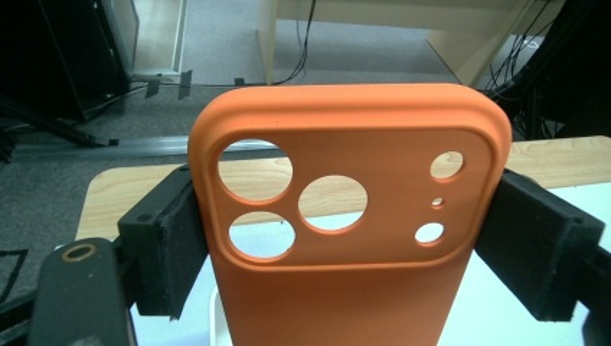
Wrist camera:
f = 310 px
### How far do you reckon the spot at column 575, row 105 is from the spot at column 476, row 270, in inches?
About 53.5 inches

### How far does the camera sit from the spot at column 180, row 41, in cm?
About 176.6 centimetres

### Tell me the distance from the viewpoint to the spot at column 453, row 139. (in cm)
About 6.2 centimetres

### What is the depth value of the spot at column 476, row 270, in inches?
About 12.5 inches

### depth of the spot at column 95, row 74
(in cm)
About 121.8 centimetres

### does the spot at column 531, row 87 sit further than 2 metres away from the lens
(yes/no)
No

